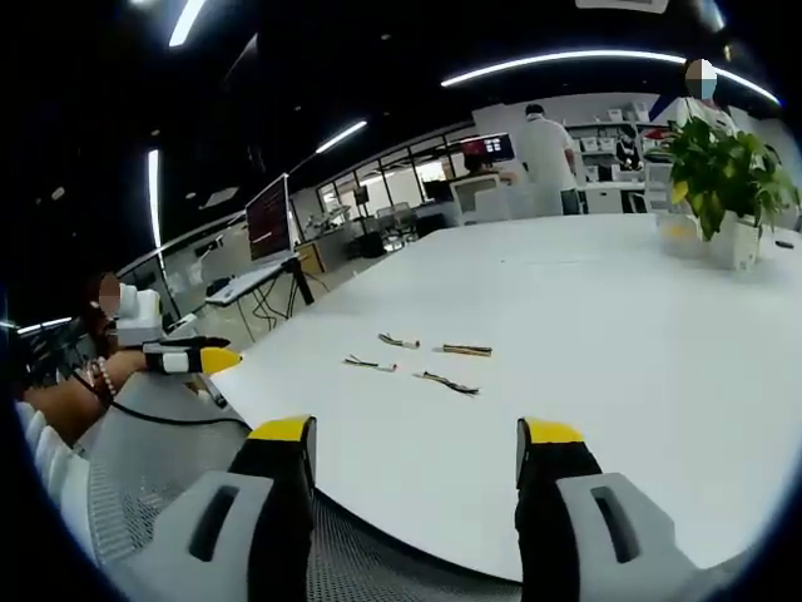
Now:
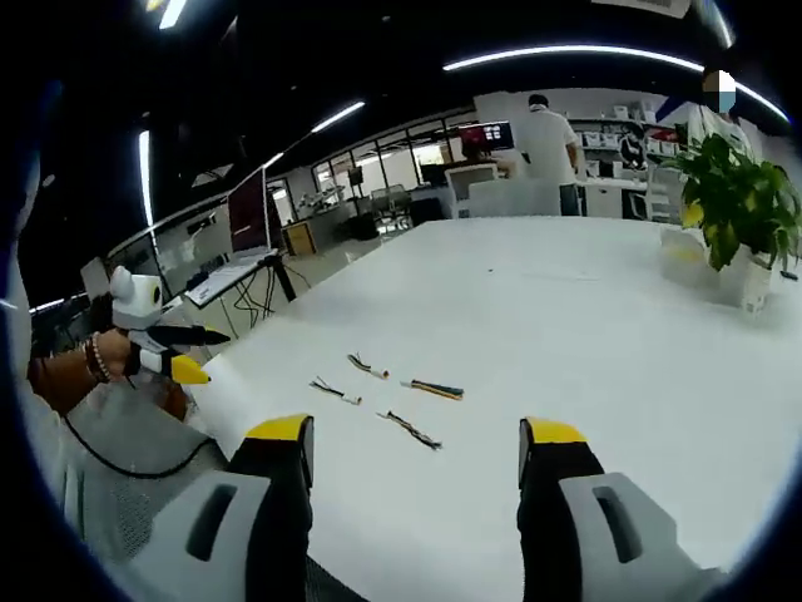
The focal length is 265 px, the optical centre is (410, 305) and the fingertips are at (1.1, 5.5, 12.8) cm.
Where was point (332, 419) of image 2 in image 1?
[366, 386]
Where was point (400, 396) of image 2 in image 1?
[433, 360]
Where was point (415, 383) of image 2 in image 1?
[446, 347]
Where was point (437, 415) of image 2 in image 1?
[470, 370]
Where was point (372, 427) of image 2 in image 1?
[408, 386]
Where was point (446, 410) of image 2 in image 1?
[478, 365]
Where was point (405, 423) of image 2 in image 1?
[441, 378]
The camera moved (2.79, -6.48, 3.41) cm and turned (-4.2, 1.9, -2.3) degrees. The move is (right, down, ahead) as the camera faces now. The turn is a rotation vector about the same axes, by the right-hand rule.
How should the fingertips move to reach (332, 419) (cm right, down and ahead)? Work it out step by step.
Match in image 1: (366, 386)
Lens distortion: too large to triangulate
Depth ≈ 29.8 cm
Right of the camera ≈ -9.7 cm
Down from the camera ≈ 14.2 cm
Offset = (right, down, depth) − fingertips = (-9.7, 14.2, 29.8) − (1.1, 5.5, 12.8) = (-10.8, 8.7, 17.0) cm
Between the fingers? no
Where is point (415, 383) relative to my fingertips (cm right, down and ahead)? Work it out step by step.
Match in image 1: (446, 347)
Lens distortion: small
With the camera's turn undone = (446, 347) rotated by (4.2, -1.9, 2.3) degrees = (435, 328)
Shift in y = 328 − 383 = -55 px
Pixels from centre = 328 − 305 = 23 px
Depth = (focal length × move down − pixels from centre × move ahead) ÷ shift = (265 × (-6.48) − 23 × 3.41) ÷ (-55) = (-1717.2 − 78.43) ÷ (-55) = -1795.63 ÷ (-55) = 32.6 cm
Right of the camera ≈ 0.6 cm
Down from the camera ≈ 10.0 cm
Offset = (right, down, depth) − fingertips = (0.6, 10.0, 32.6) − (1.1, 5.5, 12.8) = (-0.5, 4.5, 19.8) cm
Between the fingers? no
